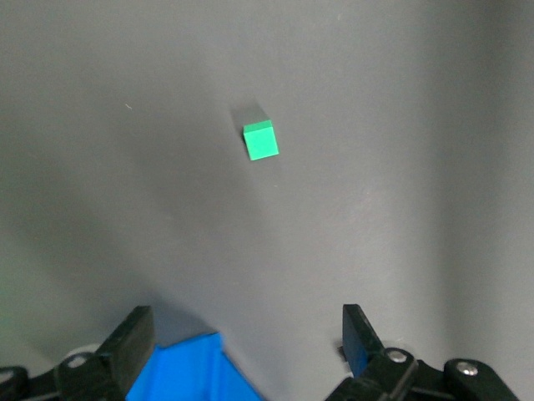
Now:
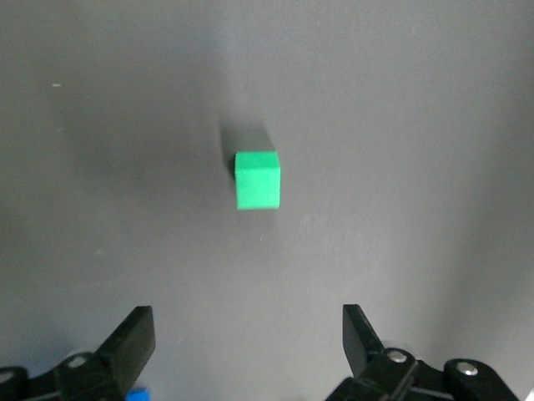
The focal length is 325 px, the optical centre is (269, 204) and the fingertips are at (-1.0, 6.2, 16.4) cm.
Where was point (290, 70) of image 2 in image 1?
[266, 63]
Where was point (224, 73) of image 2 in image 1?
[223, 75]
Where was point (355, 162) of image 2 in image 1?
[327, 116]
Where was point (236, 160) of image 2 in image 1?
[244, 129]
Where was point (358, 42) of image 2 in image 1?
[305, 33]
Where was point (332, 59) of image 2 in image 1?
[291, 49]
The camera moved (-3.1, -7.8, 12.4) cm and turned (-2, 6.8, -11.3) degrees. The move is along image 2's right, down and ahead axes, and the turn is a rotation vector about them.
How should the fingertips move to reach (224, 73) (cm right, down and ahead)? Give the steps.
Match in image 1: (223, 75)
Lens distortion: small
Corrected for the turn = (223, 75) rotated by (2, -6.8, 11.3) degrees = (211, 48)
Shift in y = 48 - 73 = -25 px
Pixels from centre = 48 - 204 = -156 px
Depth = (focal length * move down - pixels from centre * move ahead) / shift = (325 * (-7.8) - (-156) * 12.4) / (-25) = (-2535 - (-1934.4)) / (-25) = -600.6 / (-25) = 24.0 cm
Right of the camera = (x - centre x) * depth / focal length = (224 - 269) * 24.0 / 325 = -3.3 cm
Down from the camera = (y - centre y) * depth / focal length = (73 - 204) * 24.0 / 325 = -9.7 cm
Offset = (right, down, depth) - fingertips = (-3.3, -9.7, 24.0) - (-1.0, 6.2, 16.4) = (-2.3, -15.9, 7.6) cm
Between the fingers? no
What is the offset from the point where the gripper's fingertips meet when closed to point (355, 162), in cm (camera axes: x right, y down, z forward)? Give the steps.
Match in image 1: (327, 116)
Lens distortion: small
Corrected for the turn = (327, 116) rotated by (2, -6.8, 11.3) degrees = (305, 115)
Shift in x = 305 - 355 = -50 px
Pixels from centre = 305 - 269 = 36 px
Depth = (focal length * move right - pixels from centre * move ahead) / shift = (325 * (-3.1) - 36 * 12.4) / (-50) = (-1007.5 - 446.4) / (-50) = -1453.9 / (-50) = 29.1 cm
Right of the camera = (x - centre x) * depth / focal length = (355 - 269) * 29.1 / 325 = 7.7 cm
Down from the camera = (y - centre y) * depth / focal length = (162 - 204) * 29.1 / 325 = -3.8 cm
Offset = (right, down, depth) - fingertips = (7.7, -3.8, 29.1) - (-1.0, 6.2, 16.4) = (8.7, -10.0, 12.7) cm
Between the fingers? no
